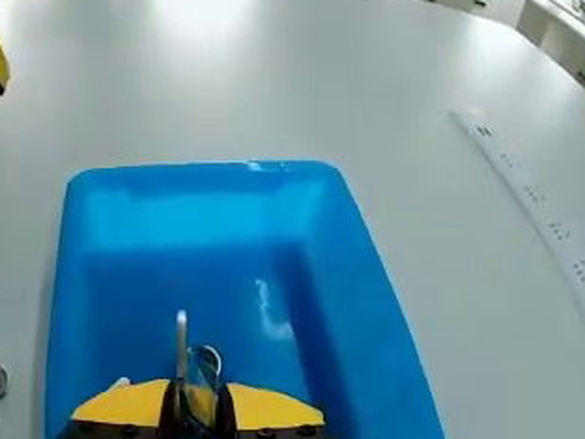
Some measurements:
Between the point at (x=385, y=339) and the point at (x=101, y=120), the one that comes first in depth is the point at (x=385, y=339).
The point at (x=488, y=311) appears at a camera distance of 0.218 m.
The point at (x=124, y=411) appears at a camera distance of 0.082 m.
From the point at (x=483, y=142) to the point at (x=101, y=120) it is 0.338 m.
